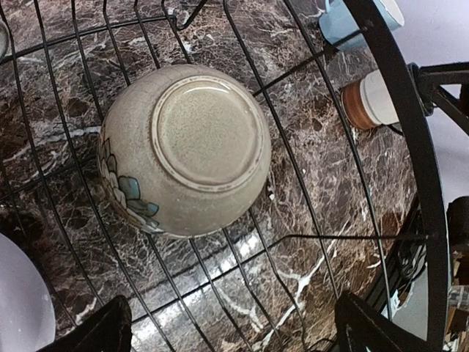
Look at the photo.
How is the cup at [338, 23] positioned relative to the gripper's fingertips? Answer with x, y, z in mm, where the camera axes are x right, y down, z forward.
(146, -261, 183)
